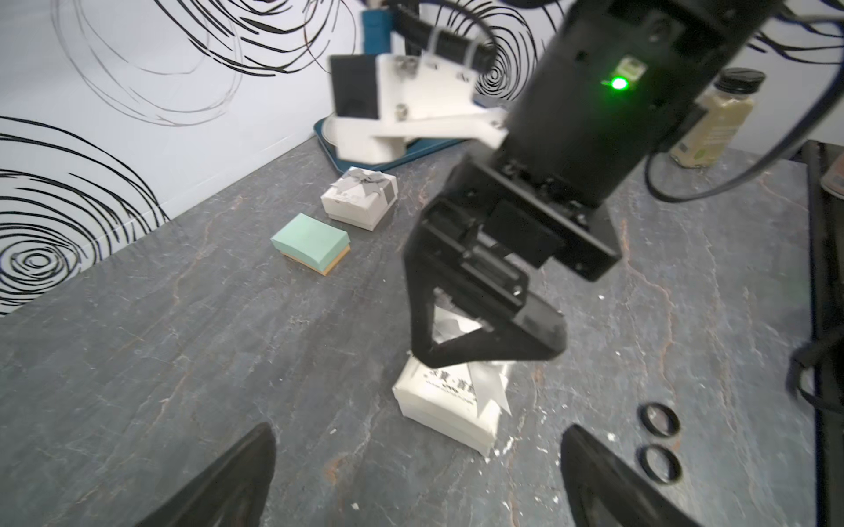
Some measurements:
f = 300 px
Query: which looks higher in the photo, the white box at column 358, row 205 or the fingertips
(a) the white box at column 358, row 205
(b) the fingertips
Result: a
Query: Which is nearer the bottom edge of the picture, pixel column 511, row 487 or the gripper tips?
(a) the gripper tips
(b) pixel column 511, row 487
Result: b
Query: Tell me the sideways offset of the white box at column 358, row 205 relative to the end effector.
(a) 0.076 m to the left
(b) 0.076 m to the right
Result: a
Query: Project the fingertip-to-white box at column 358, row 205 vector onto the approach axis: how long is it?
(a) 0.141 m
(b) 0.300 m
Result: b
